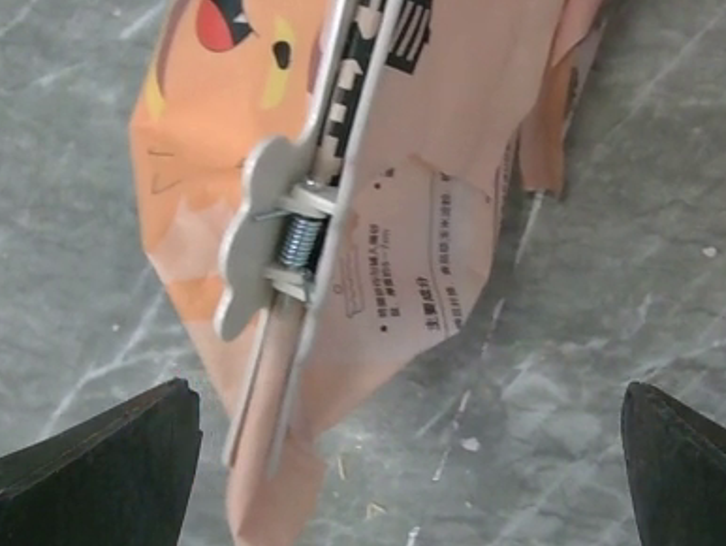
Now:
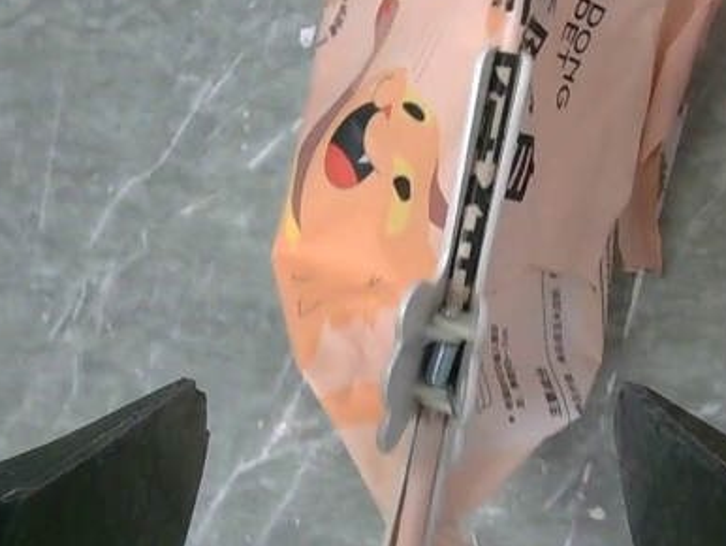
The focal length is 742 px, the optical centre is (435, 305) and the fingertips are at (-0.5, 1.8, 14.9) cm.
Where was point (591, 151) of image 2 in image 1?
[498, 42]
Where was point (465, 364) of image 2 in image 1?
[325, 243]
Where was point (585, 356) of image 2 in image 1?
[471, 271]
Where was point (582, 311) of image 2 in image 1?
[472, 222]
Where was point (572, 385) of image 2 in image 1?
[454, 298]
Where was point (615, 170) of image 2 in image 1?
[523, 70]
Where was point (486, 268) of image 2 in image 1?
[359, 137]
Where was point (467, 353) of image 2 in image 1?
[328, 230]
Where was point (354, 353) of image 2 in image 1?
[212, 239]
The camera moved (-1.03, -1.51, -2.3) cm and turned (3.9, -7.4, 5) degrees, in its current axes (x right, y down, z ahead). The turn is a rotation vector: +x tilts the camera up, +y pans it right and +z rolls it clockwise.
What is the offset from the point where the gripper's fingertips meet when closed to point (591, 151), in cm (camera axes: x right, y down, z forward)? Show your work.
In image 1: (498, 42)
Lens distortion: small
Corrected for the turn = (498, 42) rotated by (-3.9, 7.4, -5) degrees = (572, 85)
Disparity in y = 85 - 151 = -66 px
Pixels from centre = 85 - 305 = -220 px
Depth = (focal length × move down - pixels from centre × move ahead) / disparity = (742 × (-1.51) - (-220) × (-2.3)) / (-66) = (-1120.42 - 506) / (-66) = -1626.42 / (-66) = 24.6 cm
Right of the camera = (x - centre x) × depth / focal length = (591 - 435) × 24.6 / 742 = 5.2 cm
Down from the camera = (y - centre y) × depth / focal length = (151 - 305) × 24.6 / 742 = -5.1 cm
Offset = (right, down, depth) - fingertips = (5.2, -5.1, 24.6) - (-0.5, 1.8, 14.9) = (5.7, -6.9, 9.7) cm
If I closed now, would that point be between the fingertips? no
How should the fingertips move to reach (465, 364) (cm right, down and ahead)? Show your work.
In image 1: (325, 243)
Lens distortion: small
Corrected for the turn = (325, 243) rotated by (-3.9, 7.4, -5) degrees = (419, 300)
Disparity in y = 300 - 364 = -64 px
Pixels from centre = 300 - 305 = -5 px
Depth = (focal length × move down - pixels from centre × move ahead) / disparity = (742 × (-1.51) - (-5) × (-2.3)) / (-64) = (-1120.42 - 11.5) / (-64) = -1131.92 / (-64) = 17.7 cm
Right of the camera = (x - centre x) × depth / focal length = (465 - 435) × 17.7 / 742 = 0.7 cm
Down from the camera = (y - centre y) × depth / focal length = (364 - 305) × 17.7 / 742 = 1.4 cm
Offset = (right, down, depth) - fingertips = (0.7, 1.4, 17.7) - (-0.5, 1.8, 14.9) = (1.2, -0.4, 2.8) cm
If I closed now, would that point be between the fingertips? no
